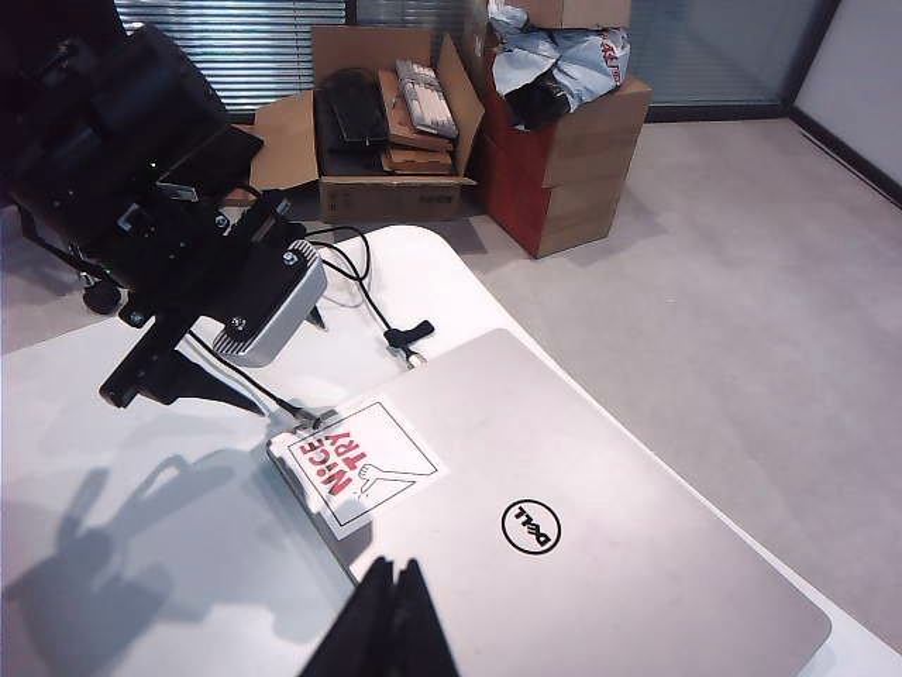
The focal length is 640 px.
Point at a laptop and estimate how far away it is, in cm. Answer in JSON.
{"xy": [571, 560], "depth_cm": 41.5}
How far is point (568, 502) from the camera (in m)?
0.446
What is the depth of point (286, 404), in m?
0.481
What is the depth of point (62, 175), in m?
0.326
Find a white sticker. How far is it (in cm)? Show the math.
Pixel: (364, 461)
Edge pixels: (305, 490), (409, 426)
Size in the image = √((409 - 305)² + (490 - 426)²) = 122 px
True size ≈ 8.8 cm
Distance from the camera = focal length × true size / size in the image = 640 × 8.8 / 122 = 46.2 cm
